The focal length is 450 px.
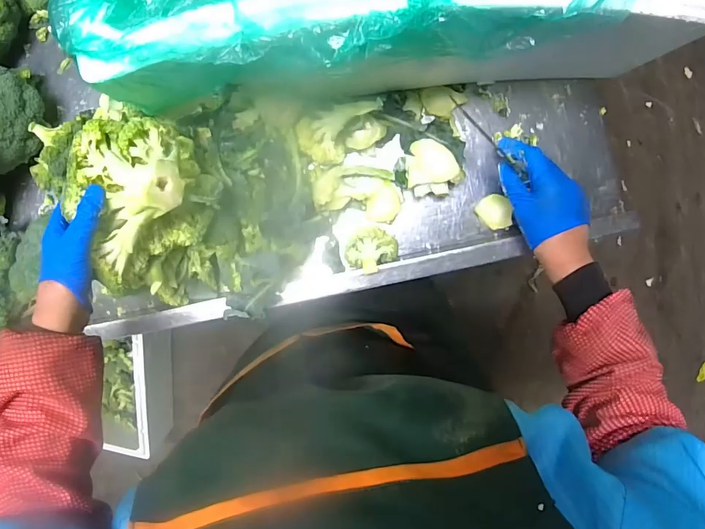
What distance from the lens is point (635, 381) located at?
0.334m

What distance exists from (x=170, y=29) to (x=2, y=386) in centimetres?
30.5

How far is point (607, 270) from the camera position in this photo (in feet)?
4.122

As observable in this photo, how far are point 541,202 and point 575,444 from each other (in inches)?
9.42

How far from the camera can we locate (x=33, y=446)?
270 mm

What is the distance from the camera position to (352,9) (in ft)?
0.847

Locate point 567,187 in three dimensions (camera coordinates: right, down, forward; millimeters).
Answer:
(214, -76, 407)

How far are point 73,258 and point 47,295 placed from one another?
1.59 inches

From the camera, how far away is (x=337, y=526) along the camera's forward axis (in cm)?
19.2

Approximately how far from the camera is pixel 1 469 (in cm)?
24.9

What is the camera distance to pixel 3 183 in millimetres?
465

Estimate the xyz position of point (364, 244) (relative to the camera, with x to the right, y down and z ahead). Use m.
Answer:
(0.014, -0.022, 0.504)

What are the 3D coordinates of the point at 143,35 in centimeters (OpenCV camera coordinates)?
(-13.4, -15.3, 24.8)

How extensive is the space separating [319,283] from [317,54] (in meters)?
0.274

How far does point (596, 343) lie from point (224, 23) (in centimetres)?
38.8

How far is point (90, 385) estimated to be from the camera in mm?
321

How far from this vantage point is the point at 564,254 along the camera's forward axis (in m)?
0.404
